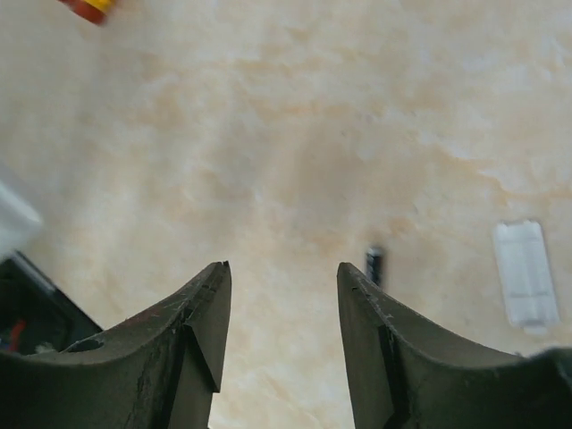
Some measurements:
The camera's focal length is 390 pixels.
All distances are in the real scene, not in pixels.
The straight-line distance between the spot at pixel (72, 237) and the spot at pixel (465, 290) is three hundred sixty-one millimetres.
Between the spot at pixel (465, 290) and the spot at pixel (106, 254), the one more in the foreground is the spot at pixel (465, 290).
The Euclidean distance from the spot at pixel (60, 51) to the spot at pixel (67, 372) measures four hundred sixty-nine millimetres.
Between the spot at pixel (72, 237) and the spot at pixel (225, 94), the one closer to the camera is the spot at pixel (225, 94).
